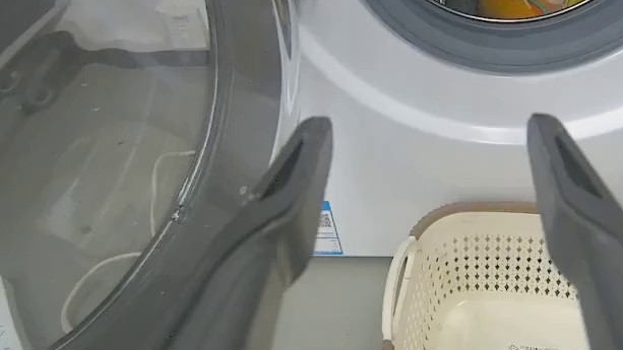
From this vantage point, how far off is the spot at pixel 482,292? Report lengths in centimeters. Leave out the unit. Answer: 62.8
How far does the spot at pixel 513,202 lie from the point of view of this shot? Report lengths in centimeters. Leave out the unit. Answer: 54.7
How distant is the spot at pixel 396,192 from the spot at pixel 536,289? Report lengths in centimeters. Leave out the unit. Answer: 21.8
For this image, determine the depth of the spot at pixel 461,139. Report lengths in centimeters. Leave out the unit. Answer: 51.0
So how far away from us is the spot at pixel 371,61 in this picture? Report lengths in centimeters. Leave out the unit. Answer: 49.1
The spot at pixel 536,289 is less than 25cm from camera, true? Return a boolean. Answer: False
